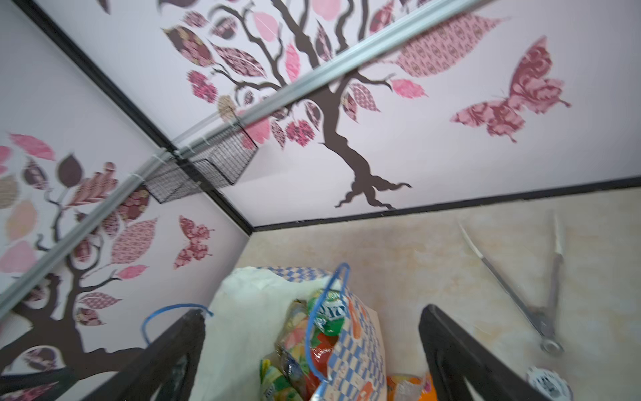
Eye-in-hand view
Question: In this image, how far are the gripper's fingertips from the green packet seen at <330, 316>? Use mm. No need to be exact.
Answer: 344 millimeters.

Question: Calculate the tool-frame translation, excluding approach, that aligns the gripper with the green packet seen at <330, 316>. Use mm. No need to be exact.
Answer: Right by 30 millimeters and down by 275 millimeters.

